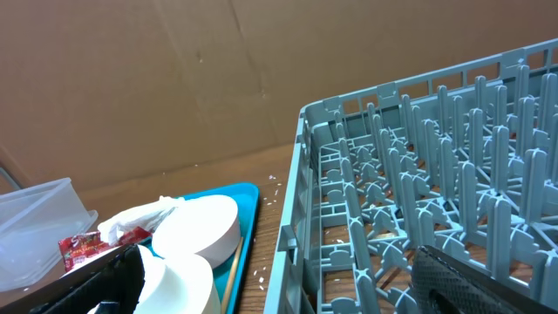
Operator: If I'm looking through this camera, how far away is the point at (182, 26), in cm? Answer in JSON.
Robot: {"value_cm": 55}
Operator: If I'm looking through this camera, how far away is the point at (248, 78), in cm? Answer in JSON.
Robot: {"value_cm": 58}
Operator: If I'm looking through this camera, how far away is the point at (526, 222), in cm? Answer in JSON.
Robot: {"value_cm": 26}
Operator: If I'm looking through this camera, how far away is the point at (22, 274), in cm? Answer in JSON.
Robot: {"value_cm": 47}
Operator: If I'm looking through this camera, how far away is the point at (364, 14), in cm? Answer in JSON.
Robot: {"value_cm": 50}
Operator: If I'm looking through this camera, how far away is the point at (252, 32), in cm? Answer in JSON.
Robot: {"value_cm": 54}
